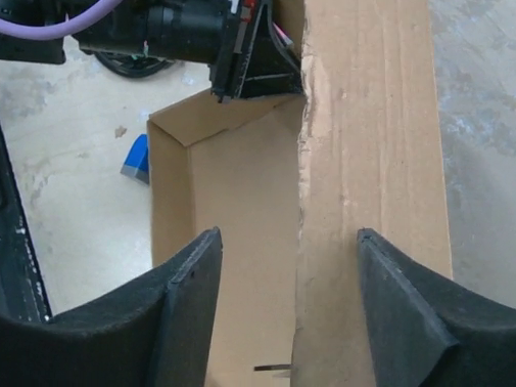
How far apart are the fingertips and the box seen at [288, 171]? It measures 304 mm.
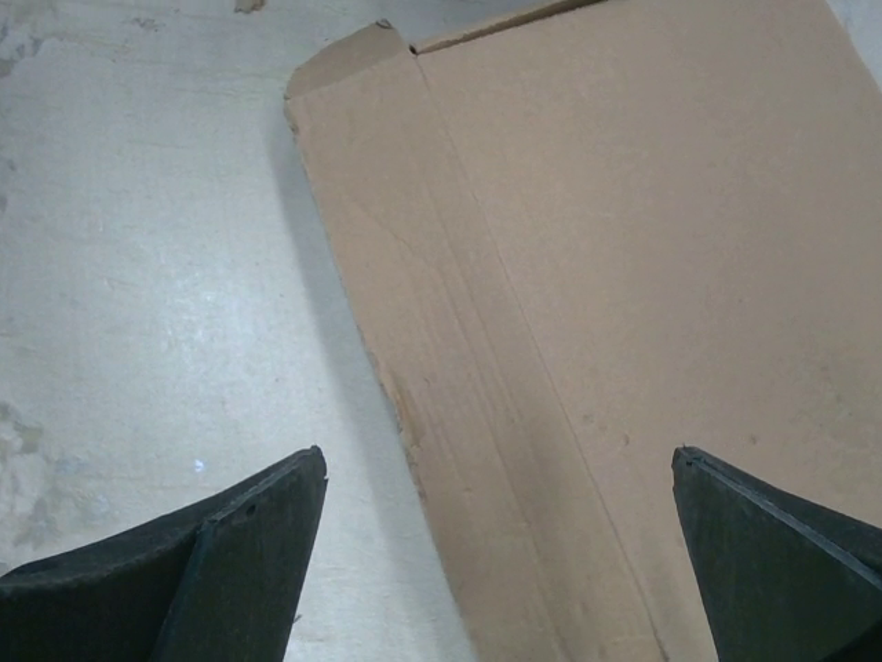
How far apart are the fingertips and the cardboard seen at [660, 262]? It measures 113 mm.
